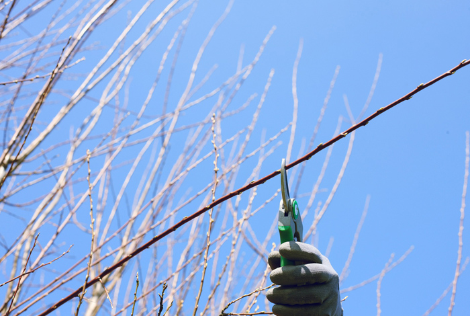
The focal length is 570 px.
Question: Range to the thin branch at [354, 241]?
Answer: 135.9 centimetres

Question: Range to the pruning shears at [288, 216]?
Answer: 73.9 centimetres

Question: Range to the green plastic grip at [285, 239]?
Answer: 74.9 centimetres

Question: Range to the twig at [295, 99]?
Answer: 127.7 centimetres

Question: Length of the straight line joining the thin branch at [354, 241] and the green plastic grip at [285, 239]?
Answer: 65.6 centimetres

